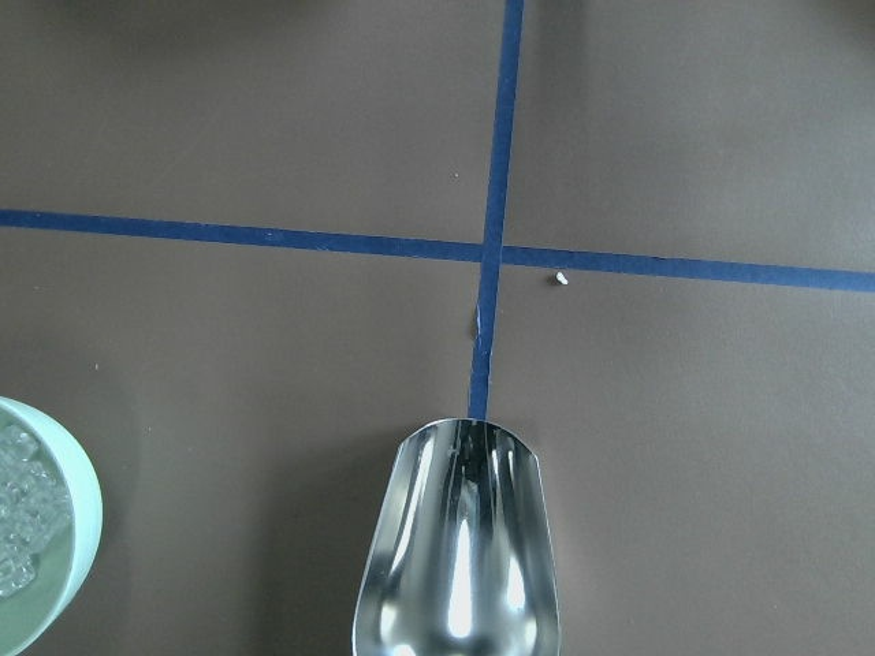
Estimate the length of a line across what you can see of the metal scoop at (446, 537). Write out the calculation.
Actual size ≈ 8.9 cm
Edge pixels: (373, 537), (548, 537)
Size in the image = 548 - 373 = 175 px
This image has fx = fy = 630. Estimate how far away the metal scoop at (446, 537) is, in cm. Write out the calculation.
Distance = focal length × actual size / size in the image = 630 × 8.9 / 175 = 32.0 cm
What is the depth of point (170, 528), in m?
0.350
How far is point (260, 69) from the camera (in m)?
0.355
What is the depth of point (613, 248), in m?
0.336
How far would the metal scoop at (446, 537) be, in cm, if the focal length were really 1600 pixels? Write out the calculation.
Distance = focal length × actual size / size in the image = 1600 × 8.9 / 175 = 81.4 cm
